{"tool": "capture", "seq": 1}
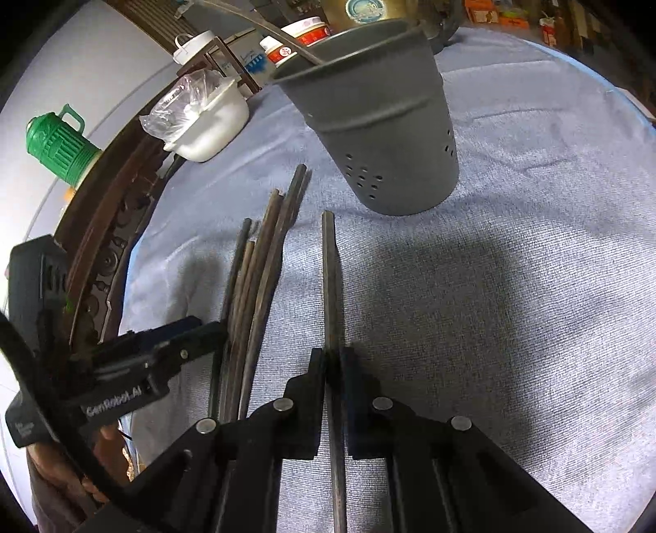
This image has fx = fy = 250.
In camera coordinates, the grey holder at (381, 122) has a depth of 0.085 meters.
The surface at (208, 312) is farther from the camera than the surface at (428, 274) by 0.074 meters.
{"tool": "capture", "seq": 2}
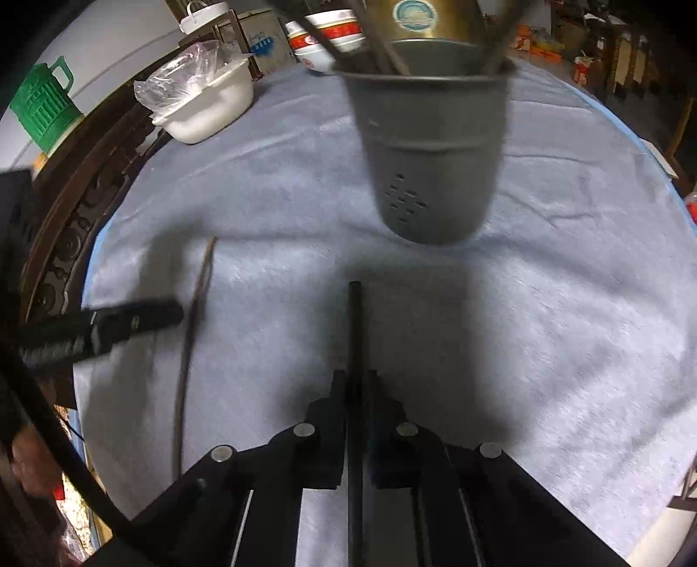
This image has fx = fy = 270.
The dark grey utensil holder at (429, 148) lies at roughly 0.086 meters from the camera.
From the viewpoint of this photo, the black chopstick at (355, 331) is 0.138 meters away.
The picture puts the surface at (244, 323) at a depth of 0.157 meters.
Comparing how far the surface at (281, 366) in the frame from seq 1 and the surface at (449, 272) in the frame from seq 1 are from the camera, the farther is the surface at (281, 366) in the frame from seq 1.
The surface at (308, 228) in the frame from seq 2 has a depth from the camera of 0.174 meters.
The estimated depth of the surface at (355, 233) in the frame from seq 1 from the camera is 0.153 meters.
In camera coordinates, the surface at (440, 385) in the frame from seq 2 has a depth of 0.119 meters.
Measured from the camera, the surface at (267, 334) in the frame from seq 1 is 0.157 meters away.
